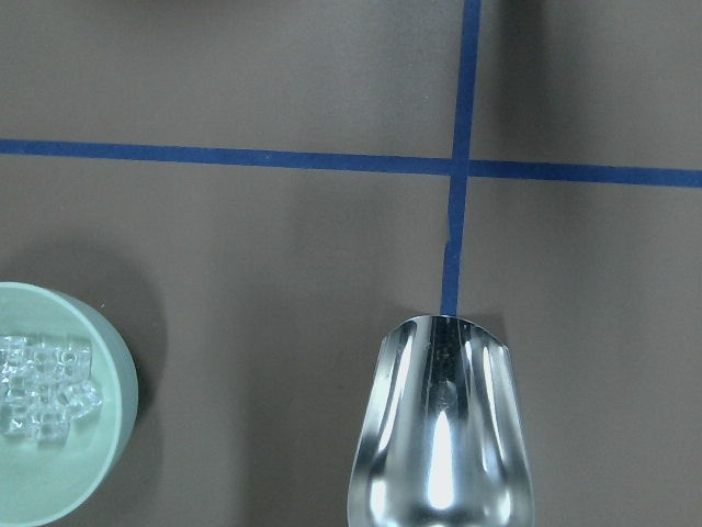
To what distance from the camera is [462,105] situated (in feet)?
1.00

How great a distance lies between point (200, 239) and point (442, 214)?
0.15m

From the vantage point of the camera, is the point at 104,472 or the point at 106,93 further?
the point at 106,93

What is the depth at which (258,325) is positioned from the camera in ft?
1.05

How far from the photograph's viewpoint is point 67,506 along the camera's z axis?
11.40 inches

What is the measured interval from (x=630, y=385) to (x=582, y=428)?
0.121ft

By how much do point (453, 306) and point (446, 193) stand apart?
0.225 feet

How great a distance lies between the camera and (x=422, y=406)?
28.6cm

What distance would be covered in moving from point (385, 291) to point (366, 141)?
93 mm

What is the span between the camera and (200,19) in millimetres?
325

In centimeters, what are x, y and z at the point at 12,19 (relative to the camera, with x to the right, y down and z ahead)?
(-23.0, -16.4, 34.0)

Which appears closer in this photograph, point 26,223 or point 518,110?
point 518,110

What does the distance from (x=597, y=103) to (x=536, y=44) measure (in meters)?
0.05

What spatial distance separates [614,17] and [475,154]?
0.367 ft

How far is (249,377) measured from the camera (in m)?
0.32

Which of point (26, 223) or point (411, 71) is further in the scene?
point (26, 223)

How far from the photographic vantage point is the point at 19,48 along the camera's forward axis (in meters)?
0.34

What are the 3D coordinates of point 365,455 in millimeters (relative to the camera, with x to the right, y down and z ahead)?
(8, 109, 285)

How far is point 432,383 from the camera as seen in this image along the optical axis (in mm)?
288

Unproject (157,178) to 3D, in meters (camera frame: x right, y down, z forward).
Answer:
(-0.126, -0.054, 0.329)

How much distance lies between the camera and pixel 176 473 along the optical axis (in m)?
0.33
